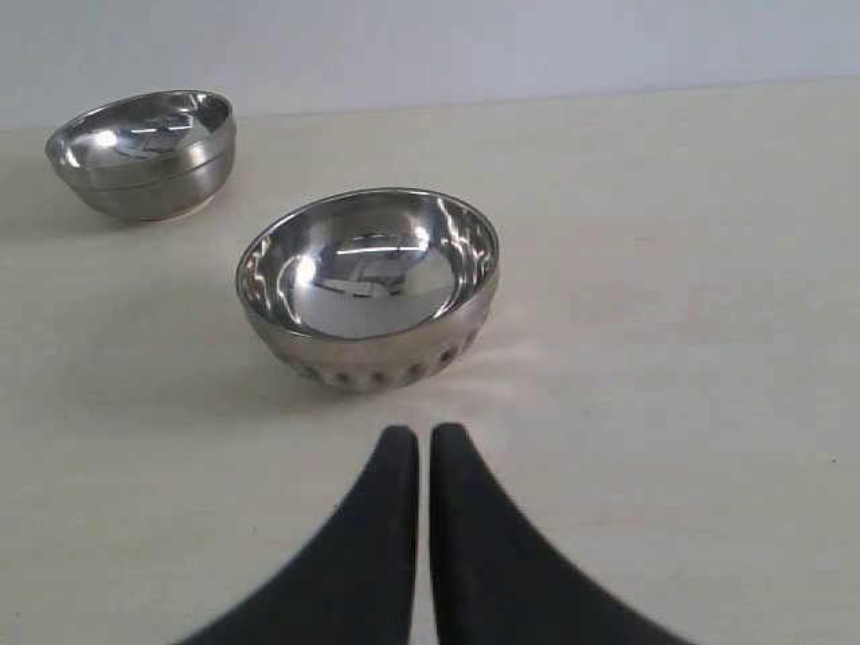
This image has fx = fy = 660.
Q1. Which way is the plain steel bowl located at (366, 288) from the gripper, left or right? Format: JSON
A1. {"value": "left"}

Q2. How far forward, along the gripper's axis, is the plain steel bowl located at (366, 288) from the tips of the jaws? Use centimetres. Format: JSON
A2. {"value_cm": 24.1}

